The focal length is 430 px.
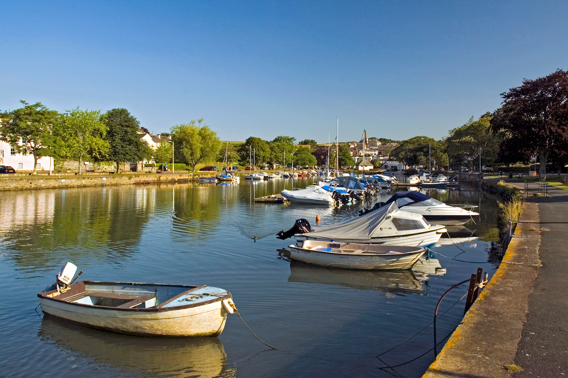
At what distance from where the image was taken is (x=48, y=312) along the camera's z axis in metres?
11.4

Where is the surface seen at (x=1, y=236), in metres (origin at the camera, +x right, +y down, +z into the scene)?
(-15.70, 2.62, 23.73)

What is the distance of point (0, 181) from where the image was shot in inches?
2215

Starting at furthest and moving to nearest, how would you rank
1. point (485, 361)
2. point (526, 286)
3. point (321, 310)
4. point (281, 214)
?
point (281, 214) → point (321, 310) → point (526, 286) → point (485, 361)

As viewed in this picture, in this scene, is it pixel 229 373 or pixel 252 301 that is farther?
pixel 252 301

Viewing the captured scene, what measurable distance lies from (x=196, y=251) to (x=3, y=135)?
196 feet

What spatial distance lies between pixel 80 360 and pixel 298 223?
41.0 ft

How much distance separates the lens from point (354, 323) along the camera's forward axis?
11.2m

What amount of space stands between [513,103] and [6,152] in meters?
78.8

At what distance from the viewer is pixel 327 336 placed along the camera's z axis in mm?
10328

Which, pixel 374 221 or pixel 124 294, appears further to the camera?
pixel 374 221

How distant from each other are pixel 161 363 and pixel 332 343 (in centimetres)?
383

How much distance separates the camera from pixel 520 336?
7.29 meters

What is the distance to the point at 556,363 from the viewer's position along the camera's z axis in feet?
20.7

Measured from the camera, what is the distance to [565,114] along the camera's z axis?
167 ft

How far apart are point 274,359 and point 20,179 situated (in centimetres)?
6150

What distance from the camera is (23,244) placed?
21.3 metres

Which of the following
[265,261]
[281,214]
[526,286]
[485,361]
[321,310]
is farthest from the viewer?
[281,214]

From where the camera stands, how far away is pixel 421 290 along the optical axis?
14273mm

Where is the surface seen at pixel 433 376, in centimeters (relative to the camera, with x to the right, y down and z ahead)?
(209, 262, 596)

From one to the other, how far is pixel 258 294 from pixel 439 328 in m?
5.56

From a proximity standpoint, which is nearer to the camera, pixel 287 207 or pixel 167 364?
pixel 167 364

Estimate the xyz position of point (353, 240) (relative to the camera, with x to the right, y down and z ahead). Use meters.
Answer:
(3.01, 2.22, 18.44)
